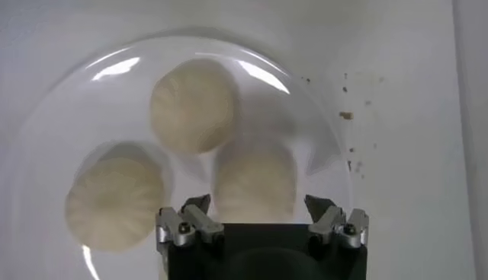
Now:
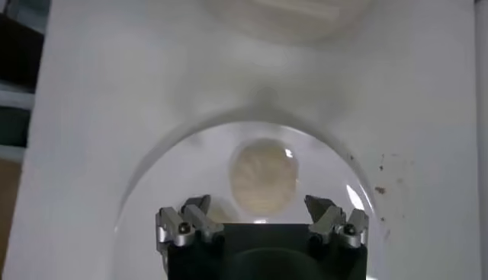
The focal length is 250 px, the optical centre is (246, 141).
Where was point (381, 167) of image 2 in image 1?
[345, 89]
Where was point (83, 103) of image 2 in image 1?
out of view
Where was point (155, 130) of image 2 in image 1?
[54, 66]
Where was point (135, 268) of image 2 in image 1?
[45, 237]
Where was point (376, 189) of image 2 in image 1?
[341, 114]
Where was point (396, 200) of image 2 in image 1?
[365, 126]
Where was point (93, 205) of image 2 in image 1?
out of view
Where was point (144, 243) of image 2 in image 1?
[53, 205]
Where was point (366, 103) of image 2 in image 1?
[320, 13]
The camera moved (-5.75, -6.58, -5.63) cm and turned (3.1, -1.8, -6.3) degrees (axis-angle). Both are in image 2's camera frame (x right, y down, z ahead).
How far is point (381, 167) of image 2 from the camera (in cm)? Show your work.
In image 1: (345, 89)
Lens distortion: small
With the camera's turn undone = (345, 89) rotated by (-3.1, 1.8, 6.3) degrees = (358, 114)
Disparity in y = 114 - 167 = -53 px
Pixels from centre = 114 - 141 = -27 px
Depth = (focal length * move down - pixels from centre * move ahead) / disparity = (250 * (-6.58) - (-27) * (-5.63)) / (-53) = (-1645 - 152.01) / (-53) = -1797.01 / (-53) = 33.9 cm
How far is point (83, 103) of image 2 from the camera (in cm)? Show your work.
In image 1: out of view, so can't triangulate
Estimated depth ~ 29.9 cm
